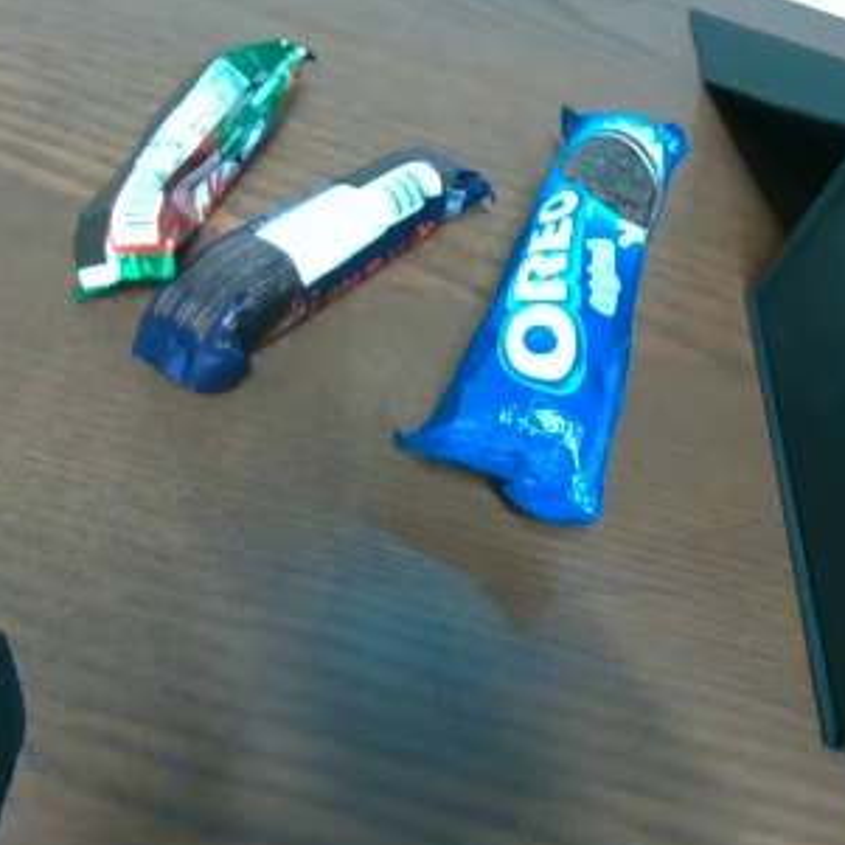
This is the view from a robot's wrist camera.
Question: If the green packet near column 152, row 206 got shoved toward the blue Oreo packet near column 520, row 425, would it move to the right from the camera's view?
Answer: yes

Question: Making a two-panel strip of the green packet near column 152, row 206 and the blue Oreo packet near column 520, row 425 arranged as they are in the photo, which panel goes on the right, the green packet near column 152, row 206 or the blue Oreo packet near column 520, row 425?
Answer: the blue Oreo packet

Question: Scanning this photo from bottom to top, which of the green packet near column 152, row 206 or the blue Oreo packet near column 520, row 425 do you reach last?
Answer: the green packet

